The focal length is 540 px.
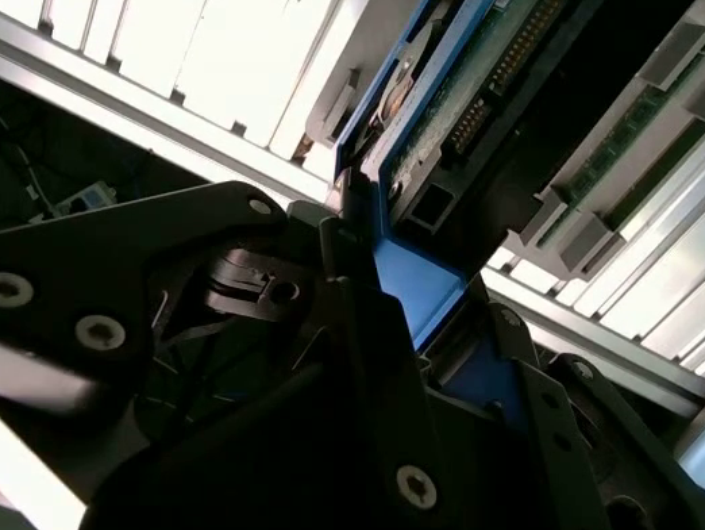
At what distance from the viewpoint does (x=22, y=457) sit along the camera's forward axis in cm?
6.3

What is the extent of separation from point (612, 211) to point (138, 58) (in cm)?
30.1

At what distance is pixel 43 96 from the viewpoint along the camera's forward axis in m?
0.318

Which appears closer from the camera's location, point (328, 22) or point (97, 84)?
point (328, 22)

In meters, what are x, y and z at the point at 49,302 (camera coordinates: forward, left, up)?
(0.068, 0.039, -0.005)

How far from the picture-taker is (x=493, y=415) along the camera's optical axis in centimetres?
9.6

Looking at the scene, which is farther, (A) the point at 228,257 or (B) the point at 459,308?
(B) the point at 459,308

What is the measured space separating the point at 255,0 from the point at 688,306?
1.150 feet

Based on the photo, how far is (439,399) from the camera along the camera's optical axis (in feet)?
0.299

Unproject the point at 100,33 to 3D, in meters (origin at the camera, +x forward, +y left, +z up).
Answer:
(0.301, 0.143, 0.132)

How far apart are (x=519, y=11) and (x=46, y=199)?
4.520ft

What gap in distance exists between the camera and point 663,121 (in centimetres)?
30.5

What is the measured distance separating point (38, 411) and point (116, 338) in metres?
0.012

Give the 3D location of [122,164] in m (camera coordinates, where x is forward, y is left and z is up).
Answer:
(1.220, 0.528, 0.231)

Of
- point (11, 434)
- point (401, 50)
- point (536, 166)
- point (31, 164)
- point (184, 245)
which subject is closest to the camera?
point (11, 434)

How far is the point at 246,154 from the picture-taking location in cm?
33.4

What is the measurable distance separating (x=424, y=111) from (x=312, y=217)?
0.050 metres

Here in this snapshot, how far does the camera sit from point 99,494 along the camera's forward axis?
0.058 metres

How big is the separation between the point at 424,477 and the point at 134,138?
0.317 metres

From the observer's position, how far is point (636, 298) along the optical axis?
0.376m

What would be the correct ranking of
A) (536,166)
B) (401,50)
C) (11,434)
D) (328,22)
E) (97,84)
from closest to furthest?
(11,434) < (536,166) < (401,50) < (328,22) < (97,84)

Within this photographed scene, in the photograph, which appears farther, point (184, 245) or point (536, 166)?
point (536, 166)

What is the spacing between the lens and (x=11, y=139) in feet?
3.935
